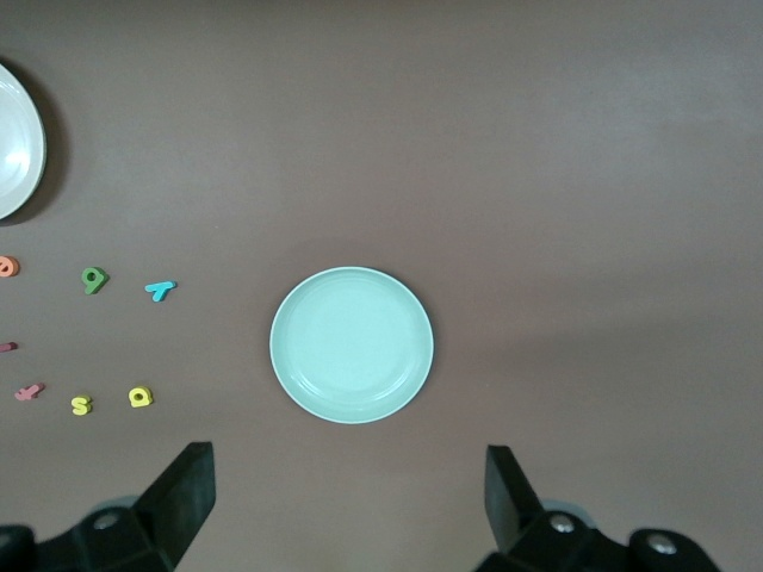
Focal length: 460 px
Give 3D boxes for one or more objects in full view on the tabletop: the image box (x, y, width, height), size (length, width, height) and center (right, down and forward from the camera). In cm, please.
- turquoise plate: [271, 267, 163, 157]; [19.4, 19.3, 1.9]; [-3.6, 7.6, 57.7] cm

